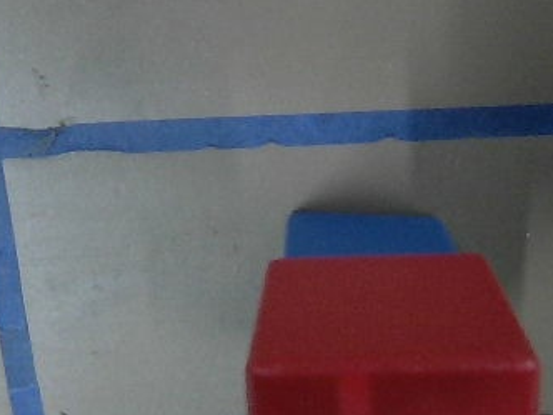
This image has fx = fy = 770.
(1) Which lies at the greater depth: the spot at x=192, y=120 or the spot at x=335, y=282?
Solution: spot at x=192, y=120
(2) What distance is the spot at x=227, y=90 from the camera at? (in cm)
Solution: 23.0
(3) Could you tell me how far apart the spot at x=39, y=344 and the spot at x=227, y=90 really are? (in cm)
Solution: 10.6
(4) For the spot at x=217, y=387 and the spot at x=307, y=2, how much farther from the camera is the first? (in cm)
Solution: 4.5
